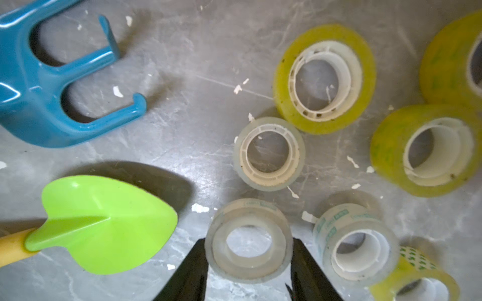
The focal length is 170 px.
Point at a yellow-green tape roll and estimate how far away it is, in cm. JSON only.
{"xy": [330, 43], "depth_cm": 8.1}
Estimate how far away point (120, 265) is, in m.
0.12
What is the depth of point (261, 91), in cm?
10.2
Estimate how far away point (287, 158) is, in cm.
10.9
